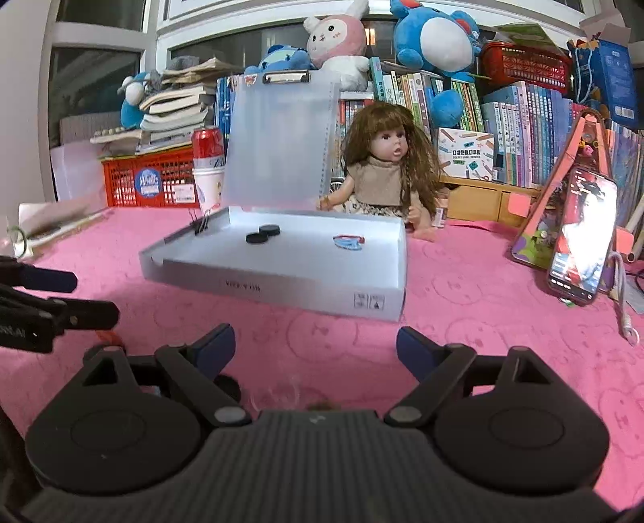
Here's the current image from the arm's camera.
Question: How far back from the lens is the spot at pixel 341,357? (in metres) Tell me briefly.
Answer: Around 0.220 metres.

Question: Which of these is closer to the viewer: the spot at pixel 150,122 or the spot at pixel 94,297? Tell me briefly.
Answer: The nearer one is the spot at pixel 94,297.

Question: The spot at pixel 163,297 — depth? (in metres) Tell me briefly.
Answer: The depth is 0.288 metres.

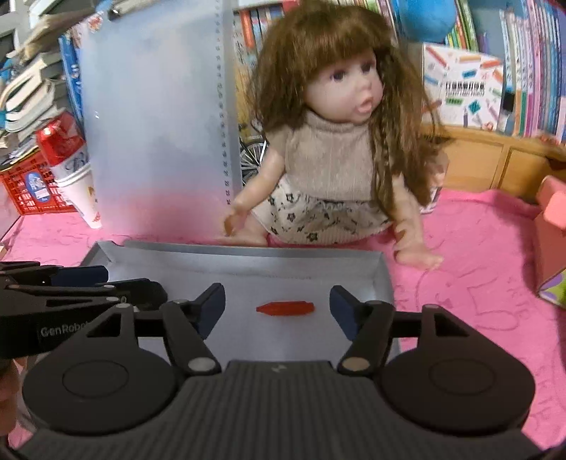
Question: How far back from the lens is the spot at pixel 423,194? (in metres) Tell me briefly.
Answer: Around 0.222 metres.

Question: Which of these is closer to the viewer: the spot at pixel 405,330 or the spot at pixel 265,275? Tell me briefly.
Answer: The nearer one is the spot at pixel 405,330.

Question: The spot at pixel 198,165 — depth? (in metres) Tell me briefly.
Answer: The depth is 0.266 metres.

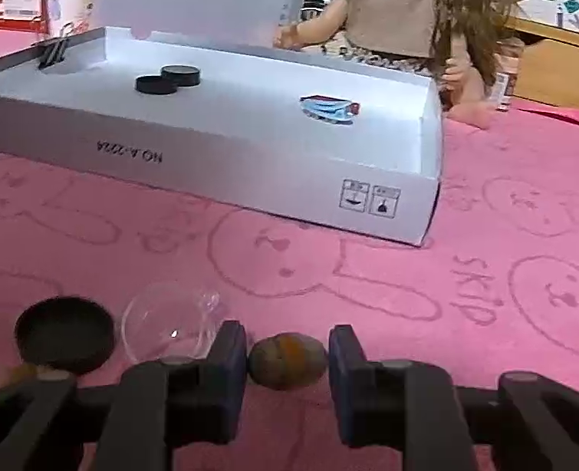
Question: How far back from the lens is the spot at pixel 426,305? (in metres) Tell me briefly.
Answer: Around 0.227 metres.

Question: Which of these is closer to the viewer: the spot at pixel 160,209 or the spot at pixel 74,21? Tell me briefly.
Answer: The nearer one is the spot at pixel 160,209.

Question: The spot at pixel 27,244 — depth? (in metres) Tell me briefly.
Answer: The depth is 0.223 metres.

